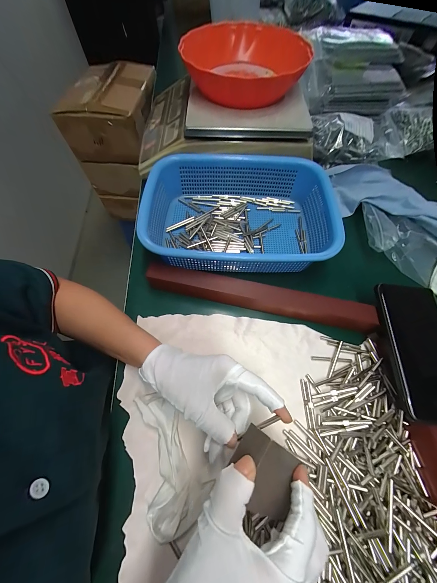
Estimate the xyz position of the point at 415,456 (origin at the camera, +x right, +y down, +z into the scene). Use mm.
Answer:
(214, 180, 228)

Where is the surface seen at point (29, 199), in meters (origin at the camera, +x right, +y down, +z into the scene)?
(-0.462, -0.224, 0.513)

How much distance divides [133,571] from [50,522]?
150 millimetres

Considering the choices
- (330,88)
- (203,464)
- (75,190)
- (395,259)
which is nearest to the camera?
(203,464)

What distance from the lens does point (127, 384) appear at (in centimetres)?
26.8

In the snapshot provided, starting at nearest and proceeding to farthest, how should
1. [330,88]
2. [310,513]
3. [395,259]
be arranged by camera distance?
[310,513]
[395,259]
[330,88]

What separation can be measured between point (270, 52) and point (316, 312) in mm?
507

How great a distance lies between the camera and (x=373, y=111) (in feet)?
1.47

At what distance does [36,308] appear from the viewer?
22.1cm

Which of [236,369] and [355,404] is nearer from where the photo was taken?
[236,369]

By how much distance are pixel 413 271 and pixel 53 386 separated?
503mm

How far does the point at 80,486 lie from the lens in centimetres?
14.8

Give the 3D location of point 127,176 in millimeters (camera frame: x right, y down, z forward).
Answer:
(-273, -345, 631)

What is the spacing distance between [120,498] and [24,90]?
745 millimetres

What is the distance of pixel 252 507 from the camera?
156 mm

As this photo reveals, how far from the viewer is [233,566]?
0.439 ft

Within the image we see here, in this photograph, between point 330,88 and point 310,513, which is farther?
point 330,88

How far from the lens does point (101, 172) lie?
0.62 metres

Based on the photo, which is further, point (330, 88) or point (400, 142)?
point (400, 142)

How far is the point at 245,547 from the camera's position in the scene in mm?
139

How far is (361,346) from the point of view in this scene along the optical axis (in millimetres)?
293

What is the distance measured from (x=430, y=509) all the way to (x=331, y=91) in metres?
0.64

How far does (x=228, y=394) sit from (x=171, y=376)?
0.06 m
